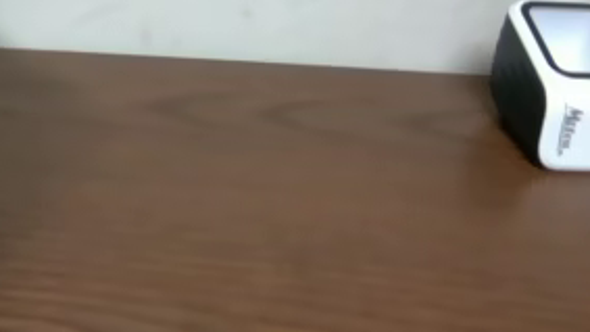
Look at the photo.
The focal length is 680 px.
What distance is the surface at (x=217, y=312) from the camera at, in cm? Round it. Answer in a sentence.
Seen from the camera, the surface at (x=217, y=312) lies at a depth of 34 cm.
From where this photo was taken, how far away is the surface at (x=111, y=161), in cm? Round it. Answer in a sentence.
The surface at (x=111, y=161) is at a depth of 44 cm.
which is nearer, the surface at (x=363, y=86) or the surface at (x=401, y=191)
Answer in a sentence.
Between the surface at (x=363, y=86) and the surface at (x=401, y=191), the lens is nearest to the surface at (x=401, y=191).
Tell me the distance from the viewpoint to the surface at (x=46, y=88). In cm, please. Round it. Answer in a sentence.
The distance from the camera to the surface at (x=46, y=88) is 51 cm.
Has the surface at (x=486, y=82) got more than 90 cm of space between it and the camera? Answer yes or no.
No
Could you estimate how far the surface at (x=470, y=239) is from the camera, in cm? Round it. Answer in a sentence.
Looking through the camera, the surface at (x=470, y=239) is about 42 cm away.
